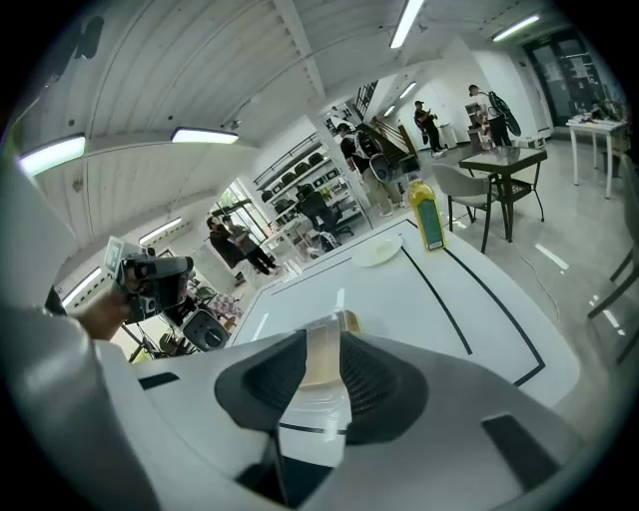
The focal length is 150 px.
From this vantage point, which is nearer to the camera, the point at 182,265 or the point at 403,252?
the point at 182,265

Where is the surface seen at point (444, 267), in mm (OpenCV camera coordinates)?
(240, 25, 250)

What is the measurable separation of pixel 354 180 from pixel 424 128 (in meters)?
3.014

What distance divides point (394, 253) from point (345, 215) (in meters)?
3.329

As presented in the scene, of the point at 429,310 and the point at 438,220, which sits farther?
the point at 438,220

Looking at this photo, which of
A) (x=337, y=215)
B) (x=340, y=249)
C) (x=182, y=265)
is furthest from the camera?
(x=337, y=215)

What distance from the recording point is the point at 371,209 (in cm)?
336.9

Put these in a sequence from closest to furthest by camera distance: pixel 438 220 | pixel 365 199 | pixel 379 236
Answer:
pixel 438 220 → pixel 379 236 → pixel 365 199

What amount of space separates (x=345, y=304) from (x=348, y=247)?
0.873ft

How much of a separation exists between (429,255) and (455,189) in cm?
105.8

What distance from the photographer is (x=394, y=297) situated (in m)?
0.269

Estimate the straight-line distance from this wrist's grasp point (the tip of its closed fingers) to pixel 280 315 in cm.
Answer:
38.6

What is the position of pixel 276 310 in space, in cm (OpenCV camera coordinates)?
(-15.5, 18.7, 48.1)

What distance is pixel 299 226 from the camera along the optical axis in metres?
3.186

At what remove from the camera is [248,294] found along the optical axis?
3.500 m

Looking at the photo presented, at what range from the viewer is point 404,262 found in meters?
0.324

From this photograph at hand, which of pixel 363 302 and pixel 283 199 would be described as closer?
pixel 363 302

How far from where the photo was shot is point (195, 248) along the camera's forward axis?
4.183 m

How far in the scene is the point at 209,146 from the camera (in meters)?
2.036

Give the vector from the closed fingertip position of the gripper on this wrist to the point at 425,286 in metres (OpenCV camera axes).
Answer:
(0.200, 0.006, 0.141)

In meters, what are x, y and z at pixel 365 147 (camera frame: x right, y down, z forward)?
(0.655, -1.625, 1.944)

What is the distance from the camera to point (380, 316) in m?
0.254

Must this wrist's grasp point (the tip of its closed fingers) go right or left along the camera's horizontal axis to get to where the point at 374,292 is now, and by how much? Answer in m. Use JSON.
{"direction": "right", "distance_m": 0.120}

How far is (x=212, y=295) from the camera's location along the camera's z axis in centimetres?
183.9

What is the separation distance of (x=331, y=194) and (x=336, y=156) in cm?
89.3

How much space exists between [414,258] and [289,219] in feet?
11.875

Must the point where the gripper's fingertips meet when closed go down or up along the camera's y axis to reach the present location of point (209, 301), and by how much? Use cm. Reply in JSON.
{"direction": "down", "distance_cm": 57.9}
